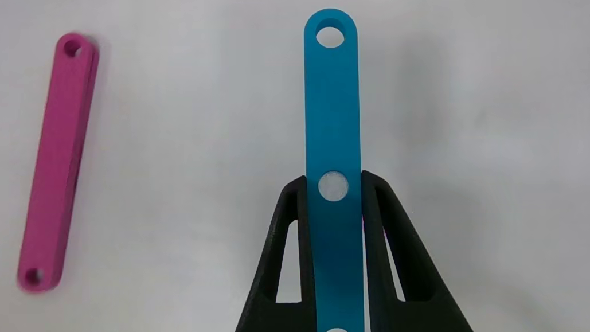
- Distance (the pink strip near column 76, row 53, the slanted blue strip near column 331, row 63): 14.3 cm
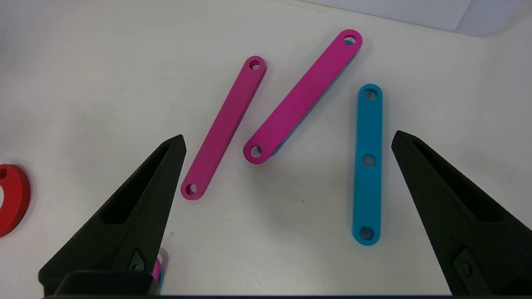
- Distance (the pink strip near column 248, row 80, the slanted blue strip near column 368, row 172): 11.6 cm
